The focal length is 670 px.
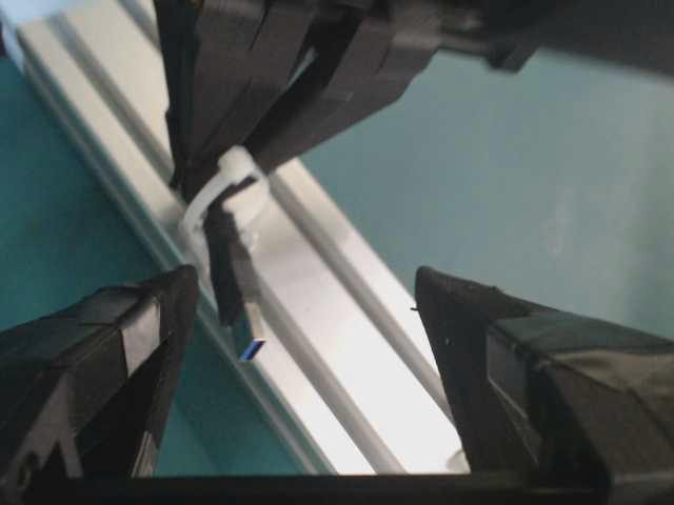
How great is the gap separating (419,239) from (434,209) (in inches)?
0.62

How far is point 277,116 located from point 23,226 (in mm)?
111

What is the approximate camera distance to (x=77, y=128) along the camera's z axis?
9.19 inches

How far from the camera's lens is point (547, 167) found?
0.950 ft

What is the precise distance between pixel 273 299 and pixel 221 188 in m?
0.047

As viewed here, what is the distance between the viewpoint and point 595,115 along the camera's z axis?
12.23 inches

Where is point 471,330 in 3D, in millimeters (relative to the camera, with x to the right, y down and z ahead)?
(27, 15, 124)

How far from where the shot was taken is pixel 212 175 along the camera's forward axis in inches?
6.90

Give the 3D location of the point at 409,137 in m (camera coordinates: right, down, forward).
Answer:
(0.036, -0.046, 0.282)

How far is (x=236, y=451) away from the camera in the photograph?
0.681 ft

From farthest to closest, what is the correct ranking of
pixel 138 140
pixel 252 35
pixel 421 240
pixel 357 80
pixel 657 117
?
pixel 657 117, pixel 421 240, pixel 138 140, pixel 357 80, pixel 252 35

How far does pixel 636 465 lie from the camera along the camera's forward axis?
0.230 feet

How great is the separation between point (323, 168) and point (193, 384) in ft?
0.326

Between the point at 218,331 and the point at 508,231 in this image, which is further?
the point at 508,231

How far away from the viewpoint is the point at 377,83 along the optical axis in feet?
0.530

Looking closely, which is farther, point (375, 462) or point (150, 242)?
point (150, 242)

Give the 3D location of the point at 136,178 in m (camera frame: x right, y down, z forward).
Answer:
(-0.060, -0.022, 0.216)

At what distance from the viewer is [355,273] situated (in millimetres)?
217

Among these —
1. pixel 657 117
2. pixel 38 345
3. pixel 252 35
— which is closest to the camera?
pixel 38 345

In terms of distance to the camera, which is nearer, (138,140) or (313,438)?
(313,438)

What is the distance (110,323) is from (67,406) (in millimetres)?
22

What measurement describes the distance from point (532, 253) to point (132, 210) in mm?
154

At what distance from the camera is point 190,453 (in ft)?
0.670
